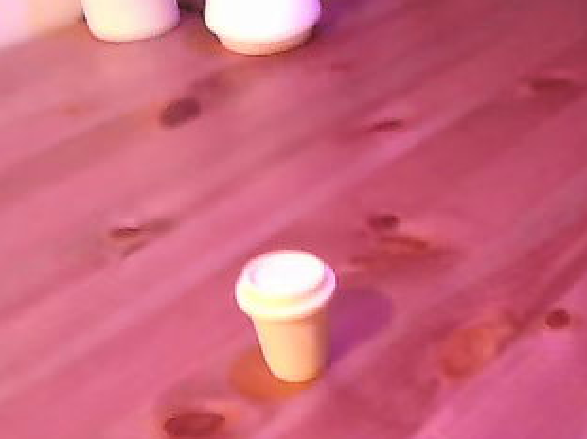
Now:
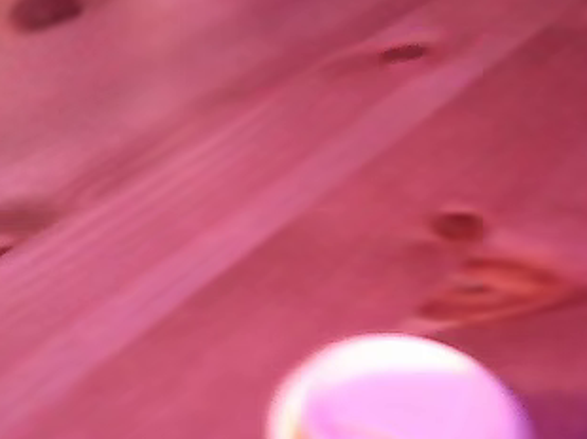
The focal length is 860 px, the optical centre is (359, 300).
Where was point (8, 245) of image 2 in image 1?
[151, 238]
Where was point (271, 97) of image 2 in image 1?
[299, 156]
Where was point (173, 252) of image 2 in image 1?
[230, 238]
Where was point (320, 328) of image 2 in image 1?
hidden
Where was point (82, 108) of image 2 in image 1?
[194, 168]
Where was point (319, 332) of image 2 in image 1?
hidden
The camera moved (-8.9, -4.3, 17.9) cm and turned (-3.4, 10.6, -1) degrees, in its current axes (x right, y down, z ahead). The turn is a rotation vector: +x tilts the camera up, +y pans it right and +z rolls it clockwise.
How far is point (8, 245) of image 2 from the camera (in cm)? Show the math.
Match in image 1: (151, 238)
Lens distortion: small
With the camera's turn undone = (151, 238) rotated by (3.4, -10.6, 1) degrees = (-28, 175)
Shift in y = 175 - 245 = -70 px
Pixels from centre = 175 - 300 = -125 px
Depth = (focal length * move down - pixels from centre * move ahead) / shift = (860 * (-4.3) - (-125) * 17.9) / (-70) = (-3698 - (-2237.5)) / (-70) = -1460.5 / (-70) = 20.9 cm
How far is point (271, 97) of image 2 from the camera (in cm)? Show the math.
Match in image 1: (299, 156)
Lens distortion: small
With the camera's turn undone = (299, 156) rotated by (3.4, -10.6, 1) degrees = (136, 95)
Shift in x = 136 - 271 = -135 px
Pixels from centre = 136 - 359 = -223 px
Depth = (focal length * move right - pixels from centre * move ahead) / shift = (860 * (-8.9) - (-223) * 17.9) / (-135) = (-7654 - (-3991.7)) / (-135) = -3662.3 / (-135) = 27.1 cm
